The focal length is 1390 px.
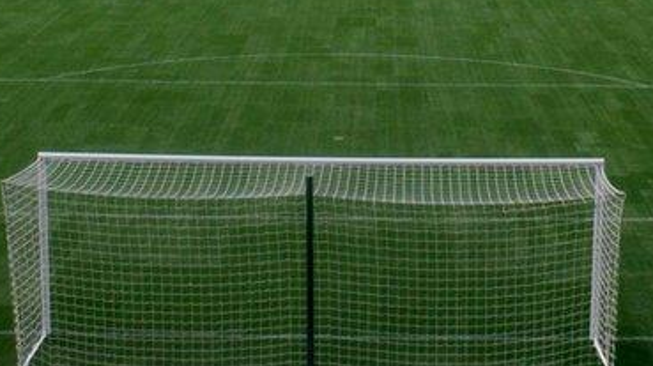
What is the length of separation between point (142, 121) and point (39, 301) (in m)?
7.37

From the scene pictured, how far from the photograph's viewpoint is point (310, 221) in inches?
449

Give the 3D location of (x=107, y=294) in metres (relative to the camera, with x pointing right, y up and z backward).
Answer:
(-2.27, -1.15, -14.50)

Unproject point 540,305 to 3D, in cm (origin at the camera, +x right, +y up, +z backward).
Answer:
(219, -125, -1426)

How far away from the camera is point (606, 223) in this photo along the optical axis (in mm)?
13951

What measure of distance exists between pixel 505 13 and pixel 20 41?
9.88 m

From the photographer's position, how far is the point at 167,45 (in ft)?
85.1

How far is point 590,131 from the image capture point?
20208 mm

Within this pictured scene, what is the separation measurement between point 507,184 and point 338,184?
2.03 m

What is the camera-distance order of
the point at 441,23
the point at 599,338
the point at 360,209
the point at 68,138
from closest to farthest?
the point at 599,338
the point at 360,209
the point at 68,138
the point at 441,23

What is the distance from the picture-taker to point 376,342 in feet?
44.4

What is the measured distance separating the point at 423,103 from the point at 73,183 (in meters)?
7.07

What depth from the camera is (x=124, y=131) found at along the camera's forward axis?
20.2 meters

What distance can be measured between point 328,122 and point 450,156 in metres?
2.50

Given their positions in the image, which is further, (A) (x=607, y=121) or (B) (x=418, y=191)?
(A) (x=607, y=121)

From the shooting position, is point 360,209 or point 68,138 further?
point 68,138

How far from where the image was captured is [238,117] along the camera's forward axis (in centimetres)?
2097

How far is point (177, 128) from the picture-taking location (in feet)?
67.0

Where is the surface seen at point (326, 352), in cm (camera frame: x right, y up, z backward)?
(0, -162, -1337)

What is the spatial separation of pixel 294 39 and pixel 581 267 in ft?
40.9

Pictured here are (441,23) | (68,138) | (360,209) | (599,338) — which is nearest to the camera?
(599,338)

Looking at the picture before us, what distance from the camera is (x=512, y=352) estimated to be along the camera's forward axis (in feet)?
43.6

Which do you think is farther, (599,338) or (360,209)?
(360,209)
